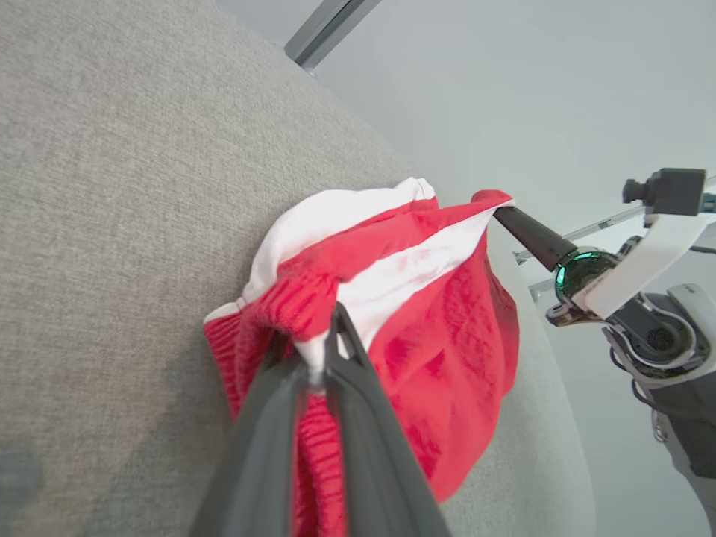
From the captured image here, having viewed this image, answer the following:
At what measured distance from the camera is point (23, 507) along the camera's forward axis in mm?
80

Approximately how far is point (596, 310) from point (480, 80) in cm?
59.1

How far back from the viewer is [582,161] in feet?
3.156

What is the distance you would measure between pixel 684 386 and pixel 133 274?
349 millimetres

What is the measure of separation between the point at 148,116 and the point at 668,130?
3.714 feet

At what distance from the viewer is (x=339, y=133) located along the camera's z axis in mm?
322

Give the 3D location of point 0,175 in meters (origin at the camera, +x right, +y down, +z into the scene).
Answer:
(-0.112, -0.030, 0.103)

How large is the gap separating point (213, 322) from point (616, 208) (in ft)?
4.440

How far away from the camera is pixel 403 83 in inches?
27.47

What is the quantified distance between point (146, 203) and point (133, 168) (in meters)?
0.016

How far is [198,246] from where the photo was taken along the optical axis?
15.1 centimetres

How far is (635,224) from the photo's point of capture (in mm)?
1183

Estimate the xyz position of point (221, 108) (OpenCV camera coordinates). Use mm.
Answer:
(-77, -91, 203)

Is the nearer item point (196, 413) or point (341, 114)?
point (196, 413)

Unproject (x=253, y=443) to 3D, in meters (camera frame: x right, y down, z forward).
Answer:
(-0.018, 0.031, 0.061)

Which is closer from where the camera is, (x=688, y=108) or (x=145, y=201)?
(x=145, y=201)

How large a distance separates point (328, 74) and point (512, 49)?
32.4cm

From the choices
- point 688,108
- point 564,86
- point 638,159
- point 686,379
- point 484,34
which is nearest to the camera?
point 686,379

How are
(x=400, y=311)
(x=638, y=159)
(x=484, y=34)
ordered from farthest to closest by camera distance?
1. (x=638, y=159)
2. (x=484, y=34)
3. (x=400, y=311)

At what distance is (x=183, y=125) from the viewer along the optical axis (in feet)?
0.570

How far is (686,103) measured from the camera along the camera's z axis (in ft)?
2.734

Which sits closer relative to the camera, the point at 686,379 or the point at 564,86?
the point at 686,379

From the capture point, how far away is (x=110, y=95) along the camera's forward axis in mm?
147
